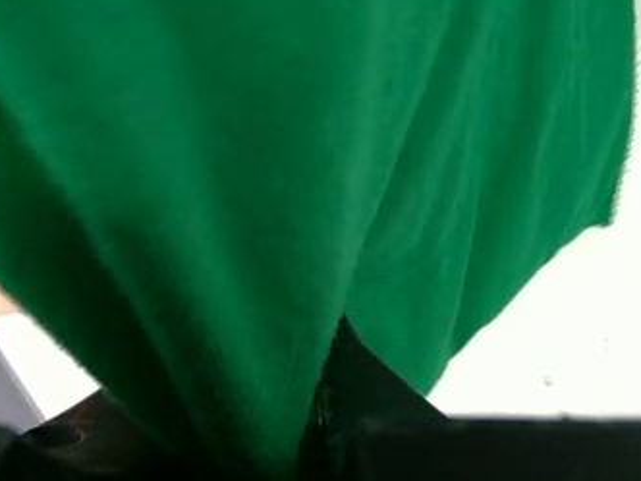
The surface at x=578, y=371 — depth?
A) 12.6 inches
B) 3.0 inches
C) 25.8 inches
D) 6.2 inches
A) 12.6 inches

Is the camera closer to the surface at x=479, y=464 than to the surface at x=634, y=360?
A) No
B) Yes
B) Yes

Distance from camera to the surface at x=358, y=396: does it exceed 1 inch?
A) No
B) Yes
B) Yes

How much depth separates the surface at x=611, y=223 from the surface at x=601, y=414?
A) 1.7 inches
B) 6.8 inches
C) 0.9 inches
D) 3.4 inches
A) 1.7 inches

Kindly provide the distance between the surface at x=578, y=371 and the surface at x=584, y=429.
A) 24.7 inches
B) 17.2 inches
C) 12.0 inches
C) 12.0 inches

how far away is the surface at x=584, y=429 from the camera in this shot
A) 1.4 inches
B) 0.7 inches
A) 1.4 inches

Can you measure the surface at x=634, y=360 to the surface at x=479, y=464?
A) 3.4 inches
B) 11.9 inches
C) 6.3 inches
B) 11.9 inches

